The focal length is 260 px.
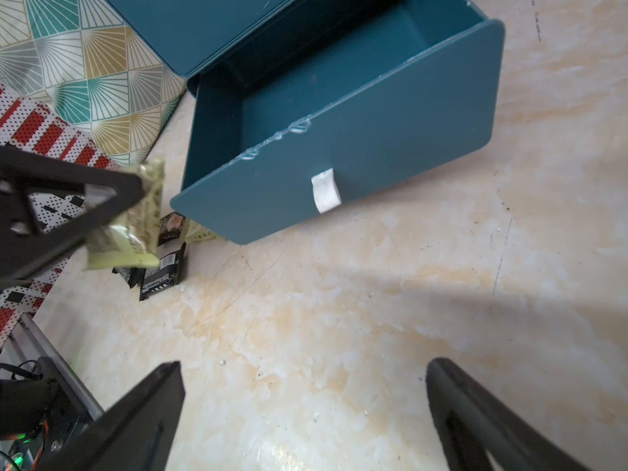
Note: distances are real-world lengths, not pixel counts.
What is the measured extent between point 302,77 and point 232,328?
25.3 centimetres

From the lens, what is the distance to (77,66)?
1.500 ft

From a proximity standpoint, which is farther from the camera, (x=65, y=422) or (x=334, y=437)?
(x=65, y=422)

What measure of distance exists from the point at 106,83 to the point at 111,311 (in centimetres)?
41.0

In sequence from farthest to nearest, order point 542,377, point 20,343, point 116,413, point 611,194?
point 20,343, point 611,194, point 542,377, point 116,413

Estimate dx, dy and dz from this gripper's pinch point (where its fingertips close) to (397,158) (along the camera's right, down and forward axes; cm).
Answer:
(5.2, -9.1, 6.0)

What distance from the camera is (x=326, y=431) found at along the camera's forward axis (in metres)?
0.200

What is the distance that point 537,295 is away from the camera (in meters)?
0.181

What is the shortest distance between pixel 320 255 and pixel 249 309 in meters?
0.093

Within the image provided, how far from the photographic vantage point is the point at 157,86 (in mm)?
565

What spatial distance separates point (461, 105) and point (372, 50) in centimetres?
13.7

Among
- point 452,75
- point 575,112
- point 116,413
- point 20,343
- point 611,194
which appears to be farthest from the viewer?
point 20,343

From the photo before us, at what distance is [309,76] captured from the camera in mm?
258

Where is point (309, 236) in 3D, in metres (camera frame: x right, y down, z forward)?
(-0.005, 0.000, 0.283)

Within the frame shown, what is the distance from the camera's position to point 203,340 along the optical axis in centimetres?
28.6

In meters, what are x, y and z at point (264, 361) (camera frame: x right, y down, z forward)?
(-0.047, 0.109, 0.245)

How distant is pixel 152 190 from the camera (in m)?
0.192

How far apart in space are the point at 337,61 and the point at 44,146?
68.9 cm

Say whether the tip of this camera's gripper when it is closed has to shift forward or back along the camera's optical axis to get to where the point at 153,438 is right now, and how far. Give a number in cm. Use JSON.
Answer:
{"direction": "back", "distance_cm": 1.7}

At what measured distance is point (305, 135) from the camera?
13.4 cm

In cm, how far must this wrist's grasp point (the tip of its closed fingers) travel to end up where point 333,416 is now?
13.4

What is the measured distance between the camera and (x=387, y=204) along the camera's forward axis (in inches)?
10.17

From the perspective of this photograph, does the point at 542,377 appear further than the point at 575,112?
No

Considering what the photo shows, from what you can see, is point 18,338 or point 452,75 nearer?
point 452,75

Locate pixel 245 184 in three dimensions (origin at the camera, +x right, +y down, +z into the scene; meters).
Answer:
(-0.042, -0.029, 0.156)

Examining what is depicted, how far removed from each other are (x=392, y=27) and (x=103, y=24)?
1.814ft

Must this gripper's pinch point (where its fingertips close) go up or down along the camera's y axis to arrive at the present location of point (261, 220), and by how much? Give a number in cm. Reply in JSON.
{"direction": "up", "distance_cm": 6.0}
